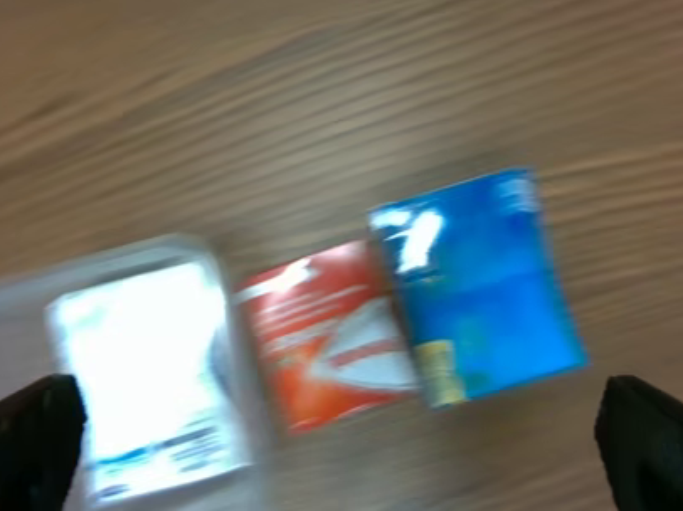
By how much, and which way, is the blue cardboard box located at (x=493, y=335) off to the side of the gripper? Answer: 8.4 cm to the right
How far must the end effector move forward until its tips are level with the blue cardboard box? Answer: 16.2 cm
